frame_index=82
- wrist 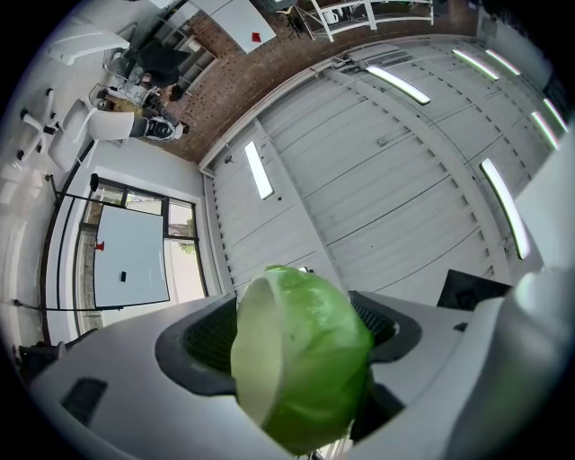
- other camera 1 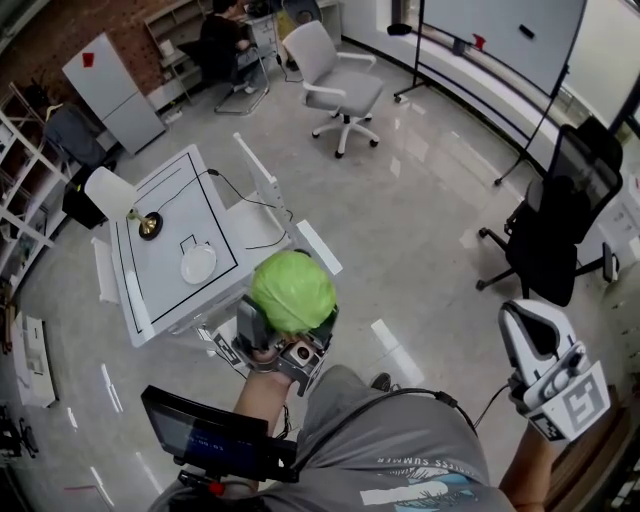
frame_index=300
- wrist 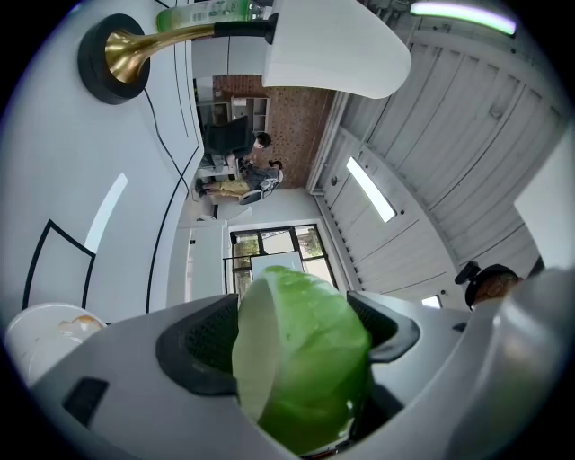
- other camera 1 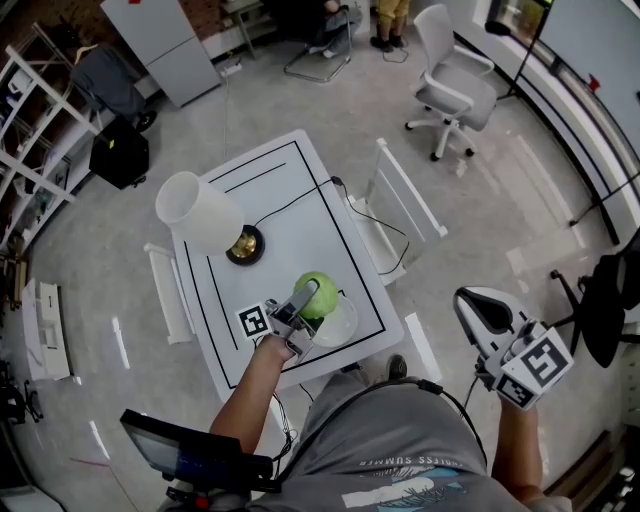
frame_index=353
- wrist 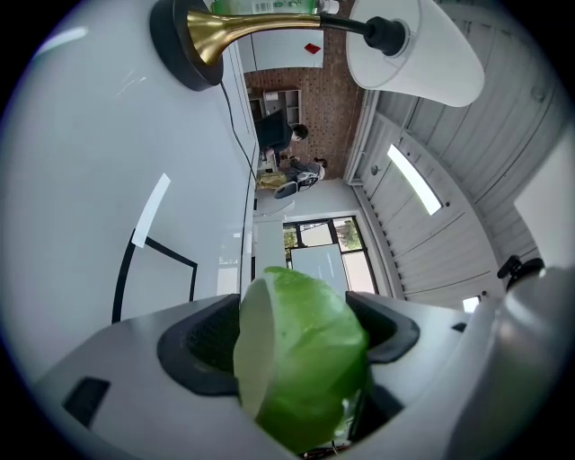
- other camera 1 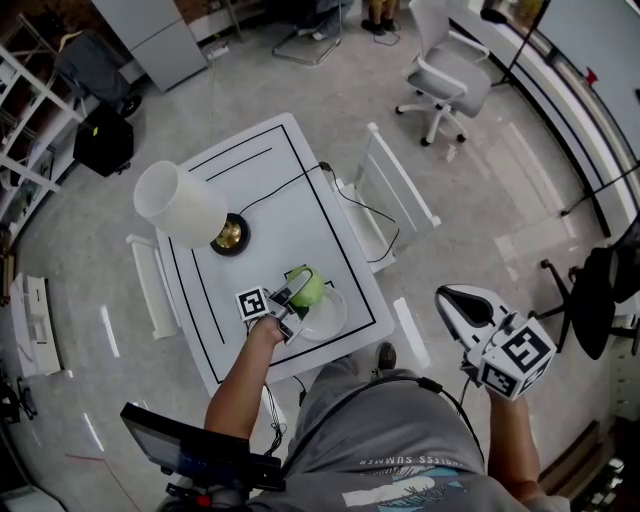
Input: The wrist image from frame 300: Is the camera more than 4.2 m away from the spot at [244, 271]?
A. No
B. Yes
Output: A
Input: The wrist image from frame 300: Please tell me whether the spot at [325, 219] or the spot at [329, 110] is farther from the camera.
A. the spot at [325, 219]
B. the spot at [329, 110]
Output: A
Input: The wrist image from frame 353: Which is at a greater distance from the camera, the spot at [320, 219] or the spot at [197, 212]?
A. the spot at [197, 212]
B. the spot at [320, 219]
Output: B
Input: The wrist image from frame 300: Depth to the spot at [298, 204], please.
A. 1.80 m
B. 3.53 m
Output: B
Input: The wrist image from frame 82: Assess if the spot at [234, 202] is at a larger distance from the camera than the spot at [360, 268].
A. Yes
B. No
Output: A
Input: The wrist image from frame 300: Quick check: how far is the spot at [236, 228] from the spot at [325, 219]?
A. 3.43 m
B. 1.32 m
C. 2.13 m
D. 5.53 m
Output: C
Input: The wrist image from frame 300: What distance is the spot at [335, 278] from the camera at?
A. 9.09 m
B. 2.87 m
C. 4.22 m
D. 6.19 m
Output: B
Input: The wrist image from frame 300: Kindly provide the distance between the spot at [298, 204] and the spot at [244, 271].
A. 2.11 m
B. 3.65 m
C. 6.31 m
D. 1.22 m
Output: A
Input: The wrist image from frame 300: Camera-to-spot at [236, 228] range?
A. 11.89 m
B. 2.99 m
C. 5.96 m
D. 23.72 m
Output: B
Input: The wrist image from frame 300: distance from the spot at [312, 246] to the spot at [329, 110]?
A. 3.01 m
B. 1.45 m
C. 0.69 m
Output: A
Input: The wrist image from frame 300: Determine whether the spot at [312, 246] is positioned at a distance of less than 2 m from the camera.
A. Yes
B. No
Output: B
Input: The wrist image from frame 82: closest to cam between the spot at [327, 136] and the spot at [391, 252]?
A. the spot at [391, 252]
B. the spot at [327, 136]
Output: A
